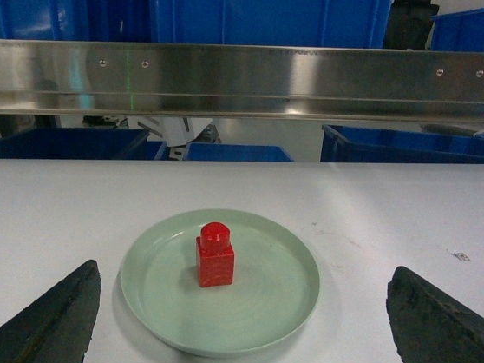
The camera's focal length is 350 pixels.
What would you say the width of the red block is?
1.3 inches.
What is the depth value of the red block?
12.0 inches.
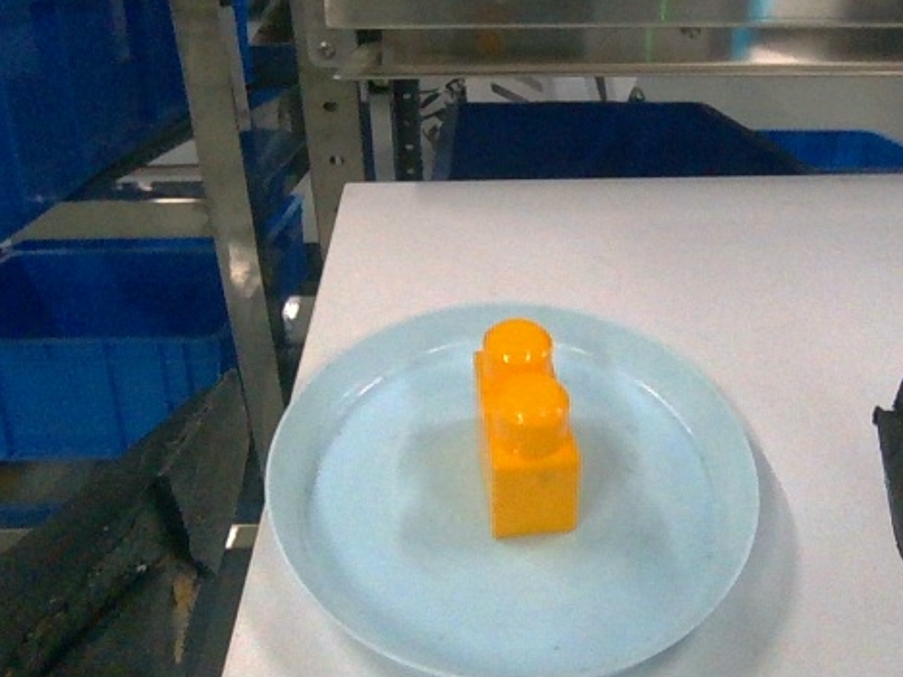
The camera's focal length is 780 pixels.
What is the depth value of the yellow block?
10.0 inches.
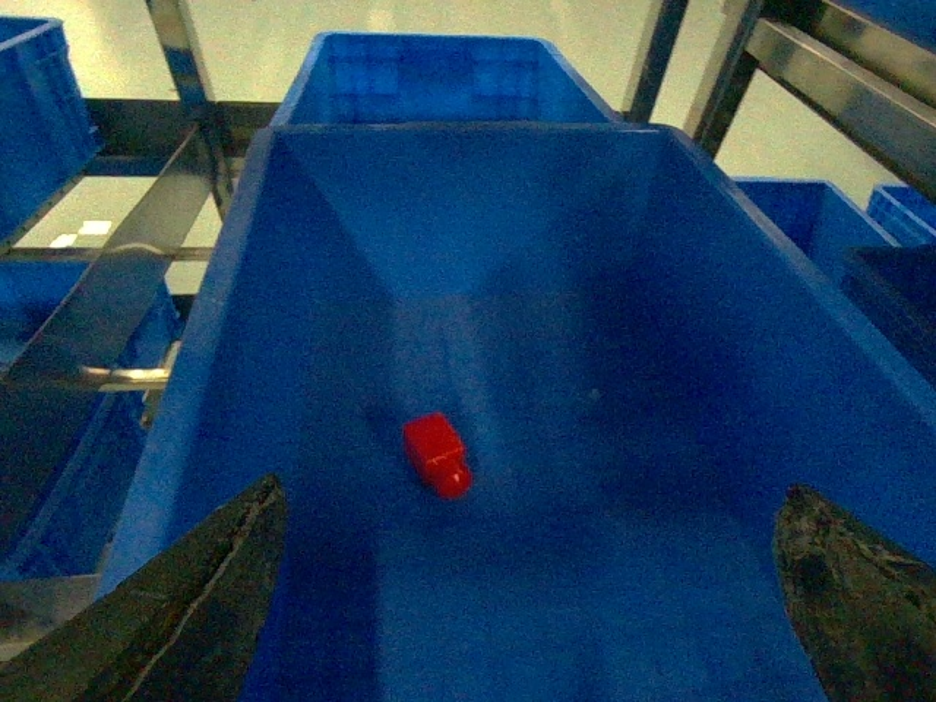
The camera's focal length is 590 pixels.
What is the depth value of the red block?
15.8 inches.
